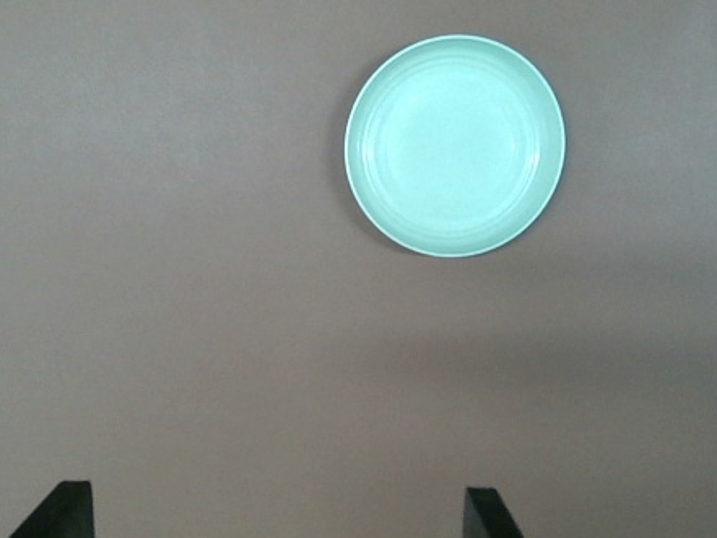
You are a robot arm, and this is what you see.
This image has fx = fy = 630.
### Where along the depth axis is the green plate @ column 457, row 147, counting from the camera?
about 0.594 m

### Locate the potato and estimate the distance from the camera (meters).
not visible

